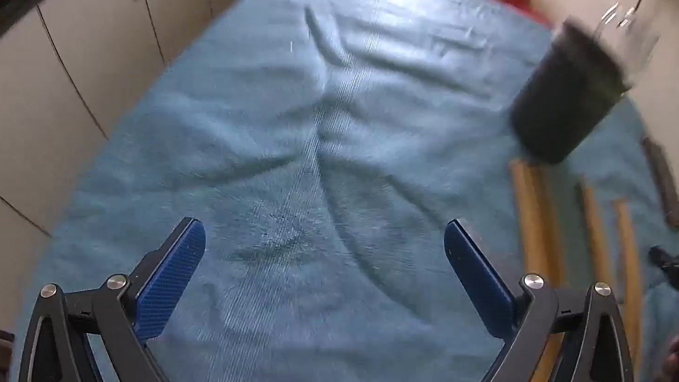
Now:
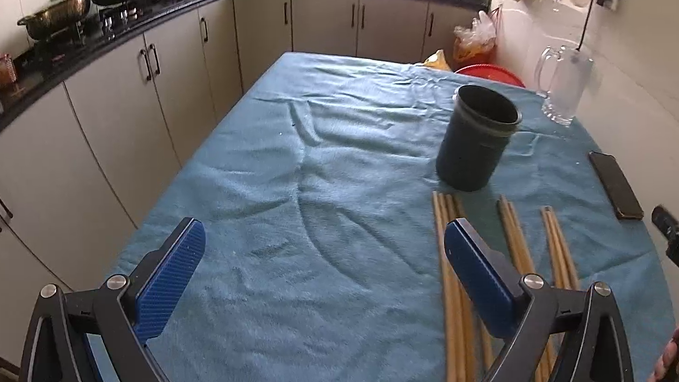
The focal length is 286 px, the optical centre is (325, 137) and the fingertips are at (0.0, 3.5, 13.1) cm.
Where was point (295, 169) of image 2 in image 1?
[314, 102]
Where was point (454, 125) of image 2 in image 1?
[543, 69]
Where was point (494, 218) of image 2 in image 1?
[574, 206]
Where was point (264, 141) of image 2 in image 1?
[265, 56]
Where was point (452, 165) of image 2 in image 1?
[533, 122]
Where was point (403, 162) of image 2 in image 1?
[469, 108]
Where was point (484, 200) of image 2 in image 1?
[563, 180]
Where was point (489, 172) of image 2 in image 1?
[578, 141]
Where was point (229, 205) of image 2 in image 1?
[200, 162]
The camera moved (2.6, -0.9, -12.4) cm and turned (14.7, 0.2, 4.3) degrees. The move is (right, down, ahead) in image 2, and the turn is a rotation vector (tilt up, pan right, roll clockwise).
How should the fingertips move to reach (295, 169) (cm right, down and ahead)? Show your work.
In image 1: (314, 102)
Lens distortion: small
With the camera's turn undone = (314, 102) rotated by (-14.7, -0.2, -4.3) degrees = (313, 177)
Shift in x = 313 - 295 = 18 px
Pixels from centre = 313 - 325 = -12 px
Depth = (focal length · move right - pixels from centre · move ahead) / shift = (286 · 2.6 - (-12) · (-12.4)) / 18 = (743.6 - 148.8) / 18 = 594.8 / 18 = 33.0 cm
Right of the camera = (x - centre x) · depth / focal length = (295 - 325) · 33.0 / 286 = -3.5 cm
Down from the camera = (y - centre y) · depth / focal length = (169 - 137) · 33.0 / 286 = 3.7 cm
Offset = (right, down, depth) - fingertips = (-3.5, 3.7, 33.0) - (0.0, 3.5, 13.1) = (-3.5, 0.2, 19.9) cm
Would the fingertips close on that exact spot? no
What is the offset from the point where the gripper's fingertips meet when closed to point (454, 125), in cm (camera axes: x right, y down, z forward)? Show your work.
In image 1: (543, 69)
Lens distortion: too large to triangulate
Depth ≈ 28.7 cm
Right of the camera ≈ 14.0 cm
Down from the camera ≈ -1.3 cm
Offset = (right, down, depth) - fingertips = (14.0, -1.3, 28.7) - (0.0, 3.5, 13.1) = (14.0, -4.8, 15.6) cm
Would the fingertips close on that exact spot? no
